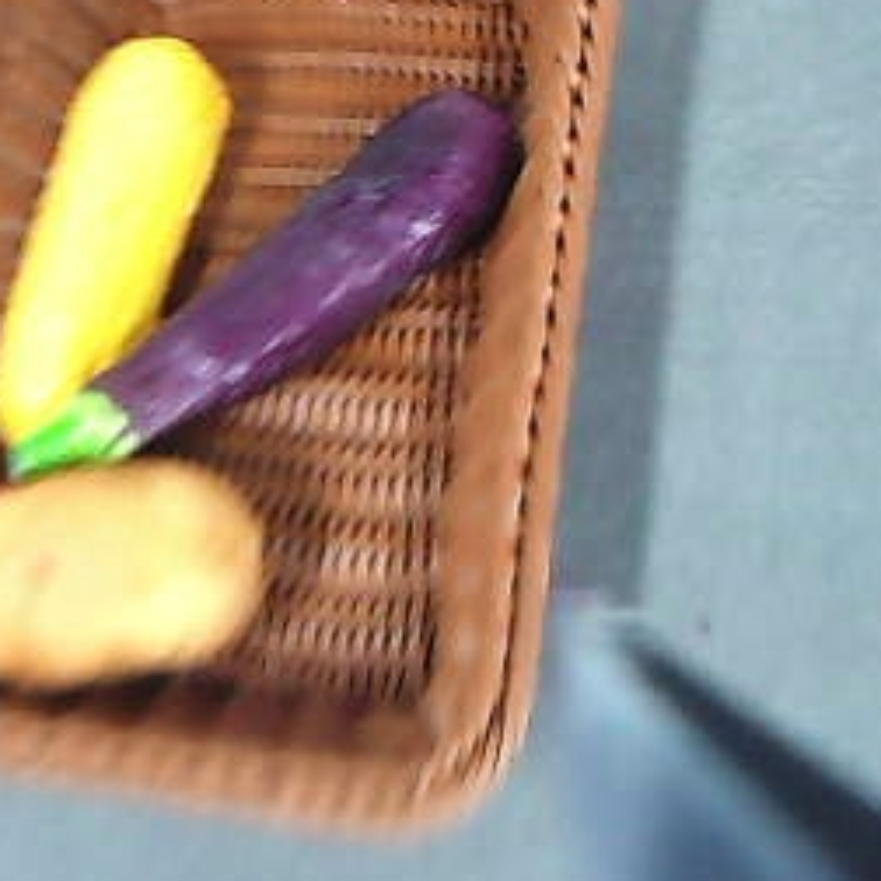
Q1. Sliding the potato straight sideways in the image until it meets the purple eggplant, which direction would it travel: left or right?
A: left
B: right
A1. B

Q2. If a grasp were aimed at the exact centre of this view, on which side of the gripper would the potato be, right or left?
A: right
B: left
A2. B

